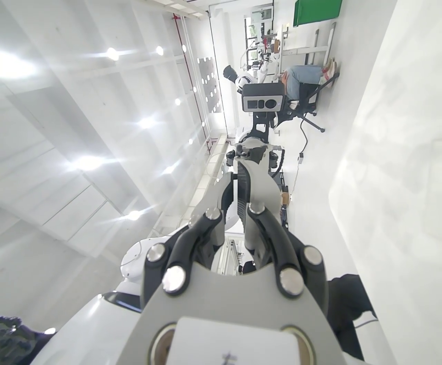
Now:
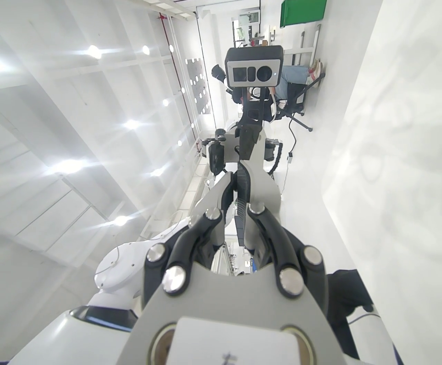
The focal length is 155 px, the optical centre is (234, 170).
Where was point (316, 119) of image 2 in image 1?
[328, 120]
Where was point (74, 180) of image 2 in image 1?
[93, 175]
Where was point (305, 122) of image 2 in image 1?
[317, 122]
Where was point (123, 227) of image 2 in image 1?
[136, 222]
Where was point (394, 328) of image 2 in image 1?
[389, 329]
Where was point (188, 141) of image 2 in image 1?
[198, 139]
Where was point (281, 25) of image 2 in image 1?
[295, 24]
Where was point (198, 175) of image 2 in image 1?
[207, 173]
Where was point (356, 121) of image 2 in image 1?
[362, 135]
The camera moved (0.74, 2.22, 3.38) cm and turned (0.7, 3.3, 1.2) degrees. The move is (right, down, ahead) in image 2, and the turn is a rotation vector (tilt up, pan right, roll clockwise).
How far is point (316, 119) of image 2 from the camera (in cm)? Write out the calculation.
Match in image 1: (328, 120)
Lens distortion: small
With the camera's turn undone = (328, 120) rotated by (-0.7, -3.3, -1.2) degrees = (315, 122)
Parallax in y = 122 − 119 = 3 px, too small to triangulate
Estimated depth ≈ 209.6 cm
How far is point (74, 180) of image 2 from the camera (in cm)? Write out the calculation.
Match in image 1: (93, 175)
Lens distortion: small
With the camera's turn undone = (93, 175) rotated by (-0.7, -3.3, -1.2) degrees = (76, 180)
Parallax in x = 76 − 74 = 2 px, too small to triangulate
Estimated depth ≈ 299.9 cm
